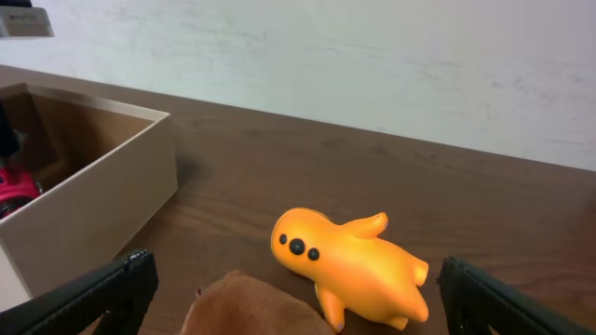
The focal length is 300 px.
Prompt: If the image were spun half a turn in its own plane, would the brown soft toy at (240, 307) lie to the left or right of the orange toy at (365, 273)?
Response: Right.

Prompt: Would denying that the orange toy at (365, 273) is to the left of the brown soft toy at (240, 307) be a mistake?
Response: No.

